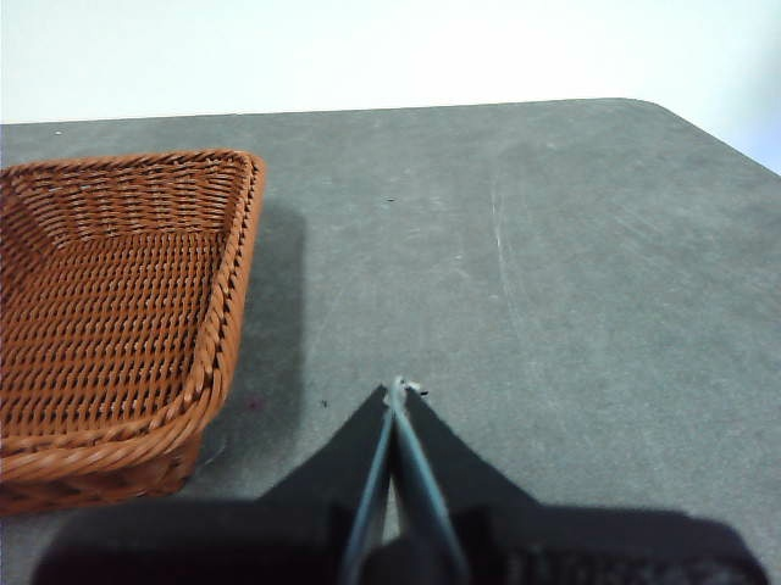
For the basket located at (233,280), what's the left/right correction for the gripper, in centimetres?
7.9 left
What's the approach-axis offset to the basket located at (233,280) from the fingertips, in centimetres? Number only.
13.2
